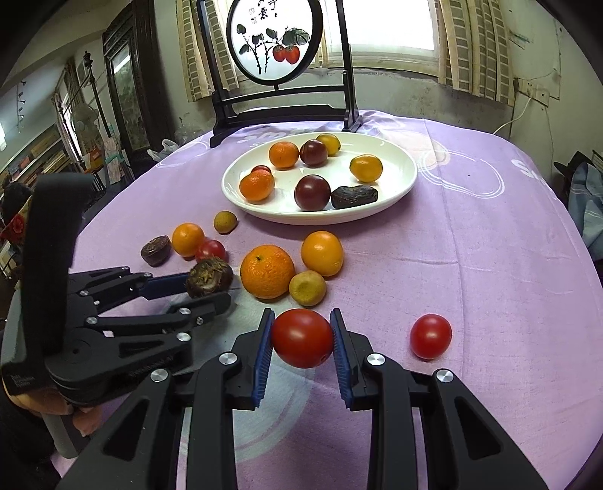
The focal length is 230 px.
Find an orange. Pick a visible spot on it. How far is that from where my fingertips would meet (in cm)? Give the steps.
Where the fingertips would meet: pixel (304, 320), depth: about 12.9 cm
Orange: pixel (267, 269), depth: about 17.1 cm
Forward = object depth - fingertip depth = 17.1 - 12.9 = 4.2 cm
Right of the fingertips: about -2.8 cm
Down from the fingertips: about -2.7 cm
Straight-line distance = sqrt(forward^2 + right^2 + down^2) = sqrt(4.2^2 + (-2.8)^2 + (-2.7)^2) = 5.7 cm
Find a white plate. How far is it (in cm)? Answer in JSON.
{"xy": [398, 176], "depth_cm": 27.1}
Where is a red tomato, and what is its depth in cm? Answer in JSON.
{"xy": [302, 336], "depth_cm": 9.9}
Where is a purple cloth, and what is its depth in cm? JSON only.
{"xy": [482, 247], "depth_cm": 18.7}
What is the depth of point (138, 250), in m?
0.262
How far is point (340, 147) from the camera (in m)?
0.339
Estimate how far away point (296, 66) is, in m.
0.351
